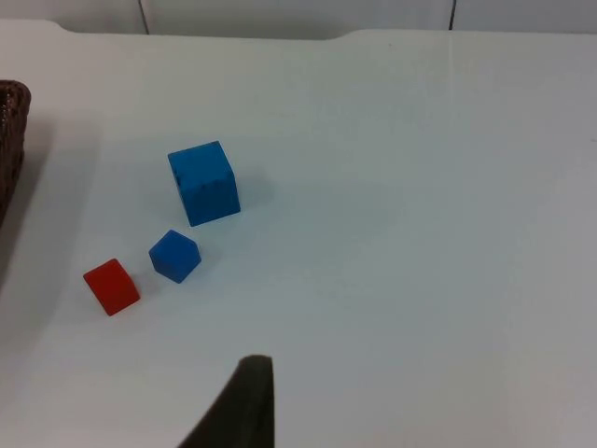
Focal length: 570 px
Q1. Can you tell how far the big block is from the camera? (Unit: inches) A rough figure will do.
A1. 19

